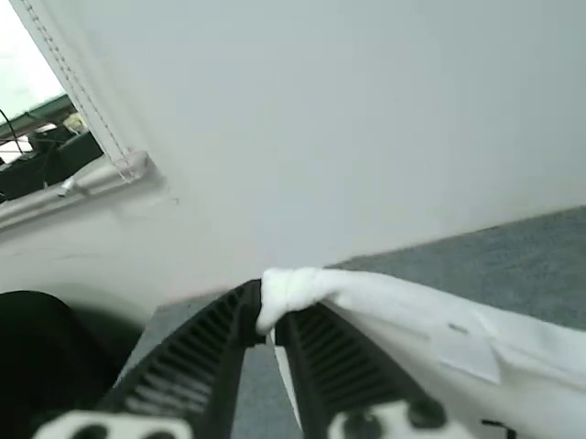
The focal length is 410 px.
**Question:** How far away from the viewer does point x=446, y=247 sit?
[a] 120 cm
[b] 31 cm
[c] 61 cm
[d] 15 cm
**Answer:** c

**Question:** Range to point x=490, y=244?
[a] 114 cm
[b] 81 cm
[c] 58 cm
**Answer:** c

**Question:** What's the distance to point x=74, y=153 from the camera position?
[a] 34 cm
[b] 18 cm
[c] 10 cm
[d] 63 cm
**Answer:** d

**Question:** Point x=341, y=44 is how far from the camera?
[a] 79 cm
[b] 49 cm
**Answer:** b

**Question:** camera to point x=311, y=232 distance pls
[a] 573 cm
[b] 131 cm
[c] 274 cm
[d] 63 cm
**Answer:** d

**Question:** Does the camera see point x=179, y=380 at a greater distance than point x=90, y=225?
[a] Yes
[b] No
**Answer:** b

**Question:** Estimate the real-world distance between point x=90, y=225 and point x=490, y=244.
[a] 14 cm
[b] 60 cm
[c] 23 cm
[d] 37 cm
**Answer:** b

